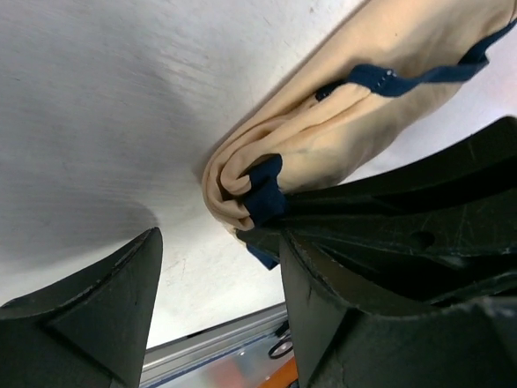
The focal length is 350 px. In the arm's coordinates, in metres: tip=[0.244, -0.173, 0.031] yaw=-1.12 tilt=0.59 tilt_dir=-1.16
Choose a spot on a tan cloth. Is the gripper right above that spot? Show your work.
Tan cloth: pixel (420, 25)
Going straight down, the gripper lands at: (198, 202)
Gap right in the picture ≈ 0.098 m
Gap up in the picture ≈ 0.062 m
Picture right, in the arm's axes = (cos(yaw), sin(yaw)) = (cos(-1.12), sin(-1.12)) = (0.436, -0.900)
Picture up, in the arm's axes = (-sin(yaw), cos(yaw)) = (0.900, 0.436)
Move = gap right × picture right + gap up × picture up = 0.098 × (0.436, -0.900) + 0.062 × (0.900, 0.436) = (0.099, -0.061) m
Target = tip + move = (0.244, -0.173) + (0.099, -0.061) = (0.343, -0.234) m
Distance to move = √(0.099² + (-0.061)²) = 0.116 m
Lined up (within 0.02 m)? 0.116 ≥ 0.02, so no
